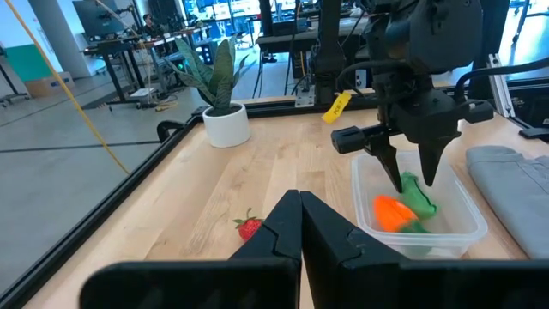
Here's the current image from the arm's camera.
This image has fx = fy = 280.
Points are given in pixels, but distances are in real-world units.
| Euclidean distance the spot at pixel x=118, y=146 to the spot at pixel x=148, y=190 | 3.01 metres |
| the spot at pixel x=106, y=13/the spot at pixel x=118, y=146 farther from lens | The spot at pixel x=106, y=13 |
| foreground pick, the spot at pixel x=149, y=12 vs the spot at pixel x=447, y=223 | The spot at pixel x=447, y=223 |
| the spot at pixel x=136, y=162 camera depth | 2.68 metres |
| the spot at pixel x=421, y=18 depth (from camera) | 0.23 metres |
